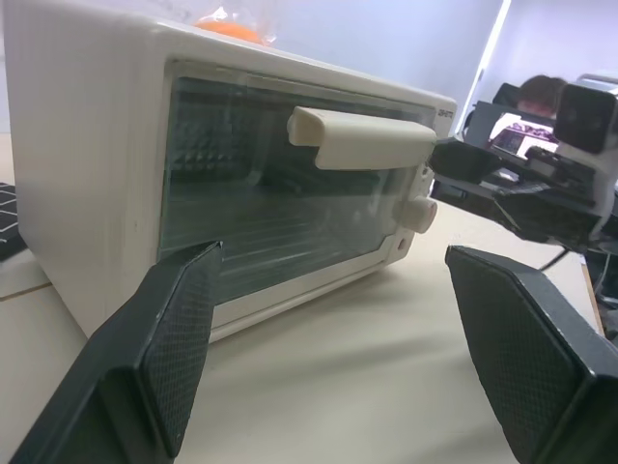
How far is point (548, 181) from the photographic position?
9.54 inches

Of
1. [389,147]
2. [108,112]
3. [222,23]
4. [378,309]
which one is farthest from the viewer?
[222,23]

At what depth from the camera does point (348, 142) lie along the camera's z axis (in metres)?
0.190

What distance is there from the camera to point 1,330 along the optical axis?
21.1cm

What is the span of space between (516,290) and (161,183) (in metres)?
0.133

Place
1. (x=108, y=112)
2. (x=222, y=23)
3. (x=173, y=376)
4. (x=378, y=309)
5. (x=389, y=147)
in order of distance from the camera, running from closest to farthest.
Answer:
1. (x=173, y=376)
2. (x=108, y=112)
3. (x=389, y=147)
4. (x=378, y=309)
5. (x=222, y=23)

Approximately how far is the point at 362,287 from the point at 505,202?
15.9 cm

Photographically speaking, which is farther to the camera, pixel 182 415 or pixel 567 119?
pixel 567 119

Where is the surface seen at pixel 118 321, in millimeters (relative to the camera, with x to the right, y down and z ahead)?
(-32, 15, 64)

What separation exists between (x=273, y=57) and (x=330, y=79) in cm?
4.2

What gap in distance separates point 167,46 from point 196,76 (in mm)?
17

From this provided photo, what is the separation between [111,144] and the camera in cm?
14.9

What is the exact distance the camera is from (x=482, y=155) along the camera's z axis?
250mm

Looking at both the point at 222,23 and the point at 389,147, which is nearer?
the point at 389,147

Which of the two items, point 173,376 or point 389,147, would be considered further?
point 389,147

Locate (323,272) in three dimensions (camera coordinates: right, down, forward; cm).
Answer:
(1.1, 3.0, 29.5)

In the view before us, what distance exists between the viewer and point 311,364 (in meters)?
0.248

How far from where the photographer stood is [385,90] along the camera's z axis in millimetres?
240

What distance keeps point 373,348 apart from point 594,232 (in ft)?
0.536

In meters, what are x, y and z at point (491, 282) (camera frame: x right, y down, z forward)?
(0.038, 0.010, 0.079)

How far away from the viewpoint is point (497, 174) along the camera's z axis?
25.0 centimetres

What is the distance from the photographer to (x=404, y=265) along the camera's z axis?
16.41 inches

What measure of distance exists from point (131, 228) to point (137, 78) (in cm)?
5.8
